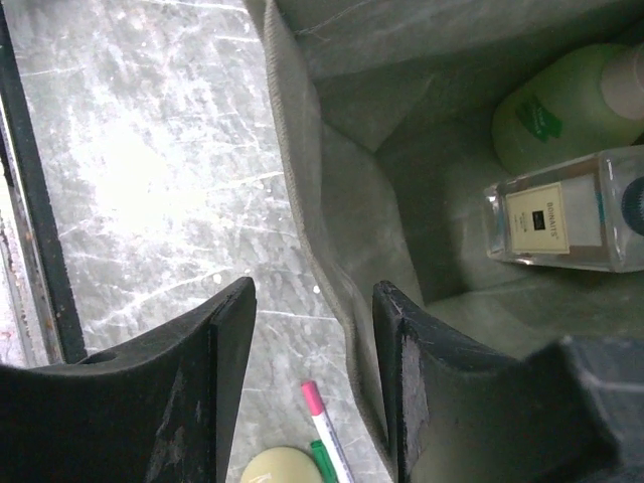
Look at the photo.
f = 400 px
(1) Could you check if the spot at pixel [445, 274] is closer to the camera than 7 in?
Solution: no
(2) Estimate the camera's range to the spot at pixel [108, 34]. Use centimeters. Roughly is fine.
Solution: roughly 37 cm
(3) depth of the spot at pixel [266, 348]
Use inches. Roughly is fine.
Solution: roughly 15 in
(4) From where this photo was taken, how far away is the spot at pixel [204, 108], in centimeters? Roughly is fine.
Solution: roughly 38 cm
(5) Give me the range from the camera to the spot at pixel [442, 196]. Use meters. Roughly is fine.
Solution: roughly 0.39 m
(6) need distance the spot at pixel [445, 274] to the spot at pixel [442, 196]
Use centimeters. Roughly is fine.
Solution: roughly 8 cm
